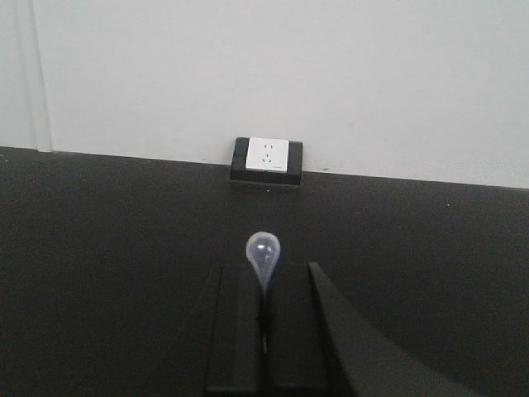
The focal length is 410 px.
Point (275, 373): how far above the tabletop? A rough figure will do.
Around 0.25 m
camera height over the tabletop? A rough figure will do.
Around 0.31 m
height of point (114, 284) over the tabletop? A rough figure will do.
Around 0.00 m
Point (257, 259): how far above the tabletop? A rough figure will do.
Around 0.24 m
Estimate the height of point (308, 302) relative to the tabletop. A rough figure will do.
Around 0.24 m
